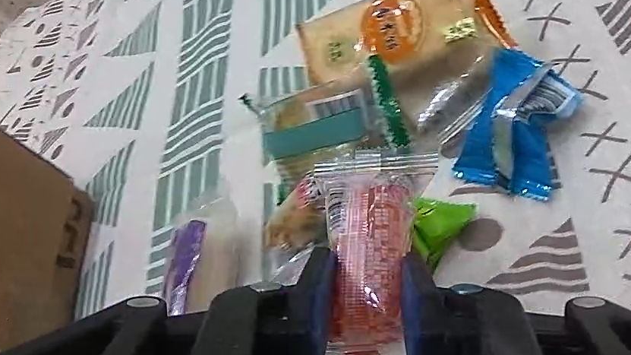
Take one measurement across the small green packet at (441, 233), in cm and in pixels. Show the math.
Physical size ≈ 2.7 cm
Endpoints: (437, 267), (446, 201)
Apparent size = √((446 - 437)² + (267 - 201)²) = 67 px
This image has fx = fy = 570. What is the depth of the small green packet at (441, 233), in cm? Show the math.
Depth = focal length · physical size / apparent size = 570 · 2.7 / 67 = 23.0 cm
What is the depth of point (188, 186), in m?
0.322
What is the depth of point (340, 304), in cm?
12.6
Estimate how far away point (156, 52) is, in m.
0.439
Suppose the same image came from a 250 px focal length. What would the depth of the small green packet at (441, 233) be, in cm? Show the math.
Depth = focal length · physical size / apparent size = 250 · 2.7 / 67 = 10.1 cm
